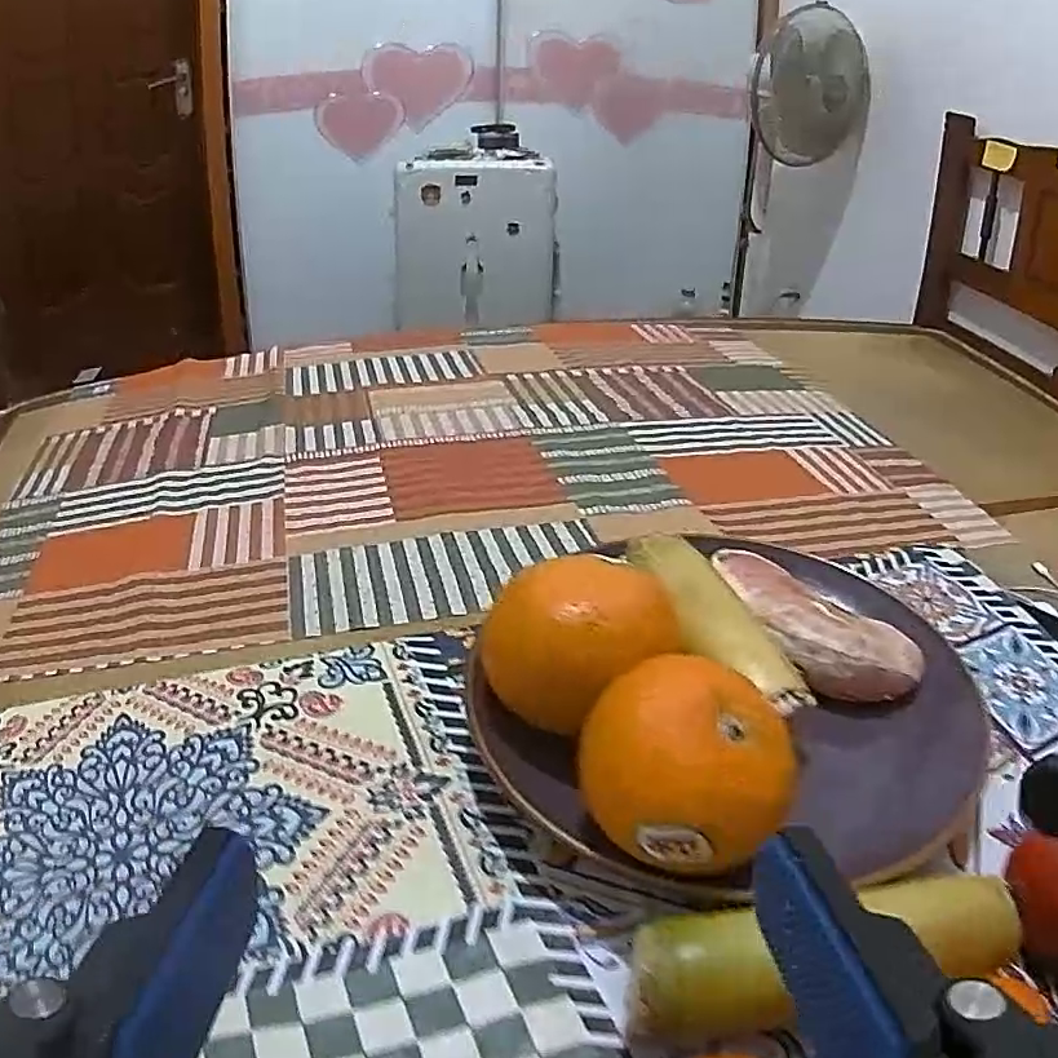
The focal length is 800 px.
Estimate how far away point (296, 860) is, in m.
0.247
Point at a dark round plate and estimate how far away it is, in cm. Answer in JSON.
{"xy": [892, 779], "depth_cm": 25.3}
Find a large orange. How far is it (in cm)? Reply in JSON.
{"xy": [569, 622], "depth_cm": 24.6}
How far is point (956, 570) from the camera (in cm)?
38.4
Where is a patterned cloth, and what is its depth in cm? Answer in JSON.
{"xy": [310, 494], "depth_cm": 82.5}
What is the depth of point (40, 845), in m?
0.245
